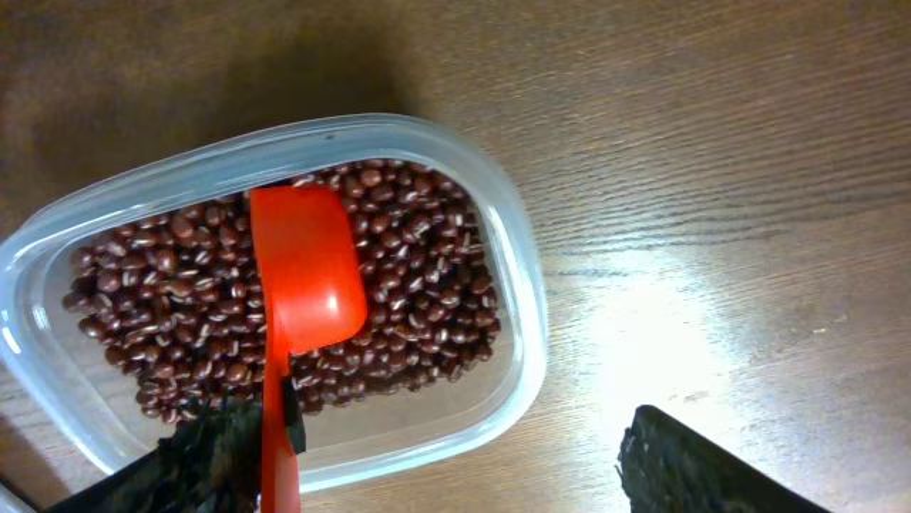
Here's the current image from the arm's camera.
How do I get my jaws over to the orange-red scoop @ [302, 230]? Need all three directions. Roughly is fine. Answer: Left 5 cm; up 2 cm; forward 6 cm.
